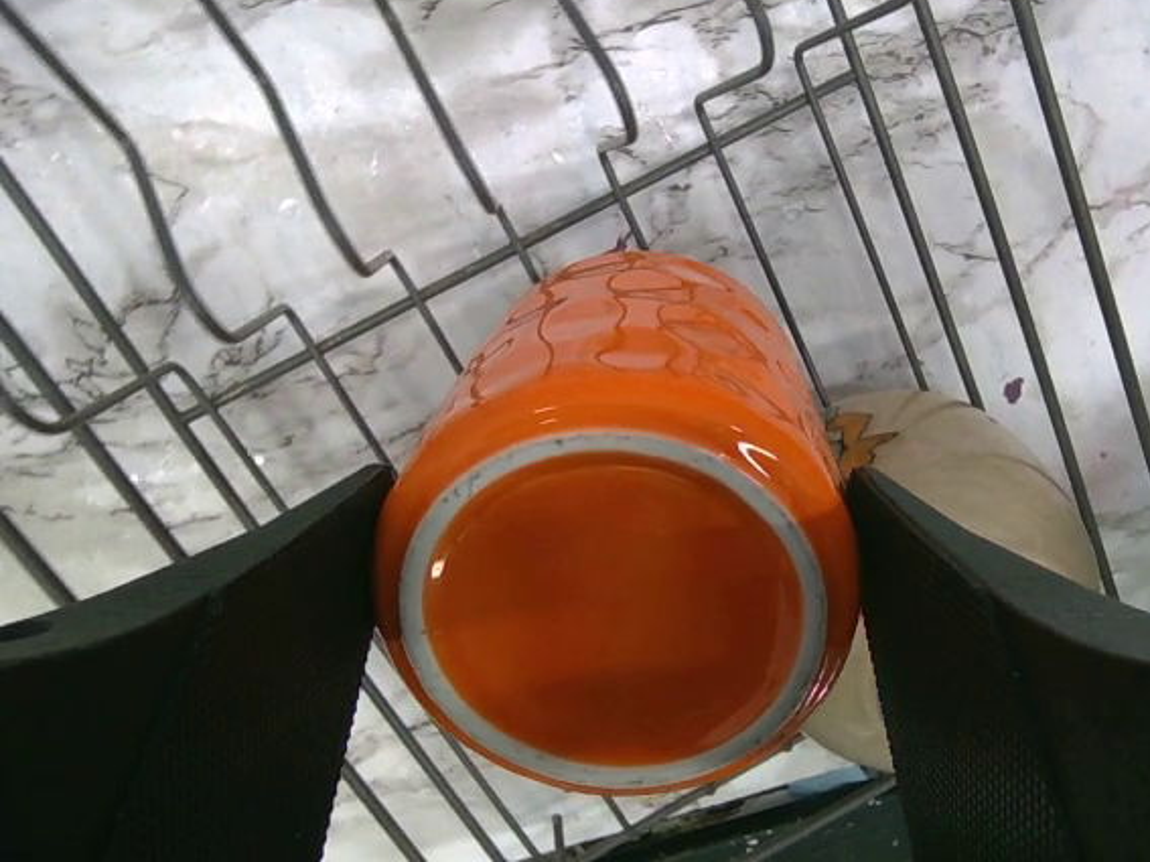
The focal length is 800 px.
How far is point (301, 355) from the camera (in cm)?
22.0
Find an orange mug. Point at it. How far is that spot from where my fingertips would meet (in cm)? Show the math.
Where the fingertips would meet: pixel (620, 485), depth ≈ 14.9 cm
Orange mug: pixel (615, 593), depth ≈ 12.0 cm
Ahead = object depth − fingertip depth = 12.0 − 14.9 = -2.9 cm
Right of the fingertips ≈ 0.0 cm
Down from the fingertips ≈ 1.3 cm
Total distance = √(ahead² + right² + down²) = √((-2.9)² + 0.0² + 1.3²) = 3.2 cm
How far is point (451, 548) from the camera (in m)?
0.119
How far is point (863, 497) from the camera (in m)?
0.135
